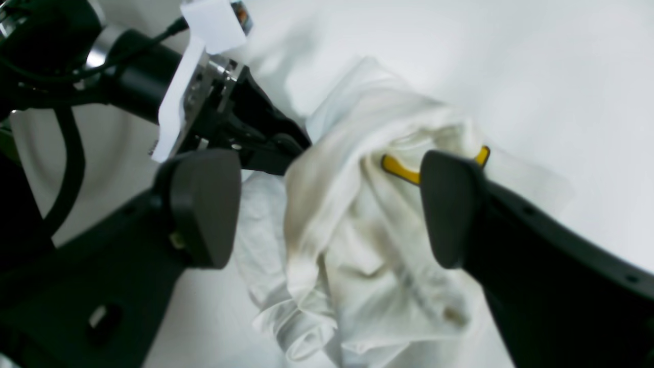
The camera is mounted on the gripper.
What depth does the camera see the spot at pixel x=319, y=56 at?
30.9 cm.

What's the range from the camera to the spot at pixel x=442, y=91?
29.0 cm.

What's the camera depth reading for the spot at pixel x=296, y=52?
31.2 cm.

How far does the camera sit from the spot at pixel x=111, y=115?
31.4 cm.

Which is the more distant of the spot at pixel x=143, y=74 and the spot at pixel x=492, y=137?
The spot at pixel x=492, y=137.

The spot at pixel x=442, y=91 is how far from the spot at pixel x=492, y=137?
6.8 cm.

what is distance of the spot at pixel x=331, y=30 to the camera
31.1 cm.

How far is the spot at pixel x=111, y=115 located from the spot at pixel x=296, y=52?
22.0 cm.

